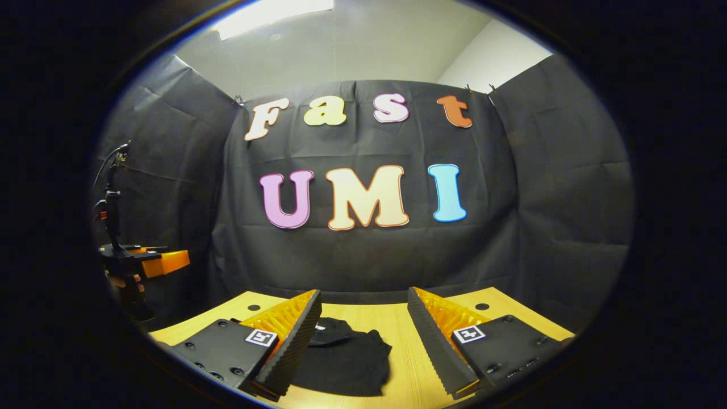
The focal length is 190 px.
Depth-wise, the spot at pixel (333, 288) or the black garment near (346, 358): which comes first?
The black garment near (346, 358) is closer.
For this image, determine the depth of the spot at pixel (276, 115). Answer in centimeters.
About 84.2 centimeters from the camera.
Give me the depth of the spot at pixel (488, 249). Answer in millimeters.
About 761 millimeters from the camera.
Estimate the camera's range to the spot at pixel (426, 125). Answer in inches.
I'd say 31.7 inches.
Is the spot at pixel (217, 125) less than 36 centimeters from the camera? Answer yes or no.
no
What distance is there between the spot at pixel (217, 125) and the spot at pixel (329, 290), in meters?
About 1.264 meters, straight-line.
